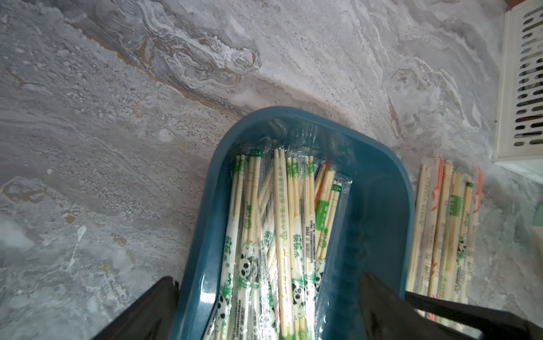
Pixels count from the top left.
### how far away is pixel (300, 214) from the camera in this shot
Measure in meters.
0.166

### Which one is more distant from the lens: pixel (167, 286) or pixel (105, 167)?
pixel (105, 167)

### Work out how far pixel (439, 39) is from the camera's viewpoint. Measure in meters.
0.267

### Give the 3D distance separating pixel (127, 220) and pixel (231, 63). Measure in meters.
0.147

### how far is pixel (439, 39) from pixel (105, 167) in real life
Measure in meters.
0.420

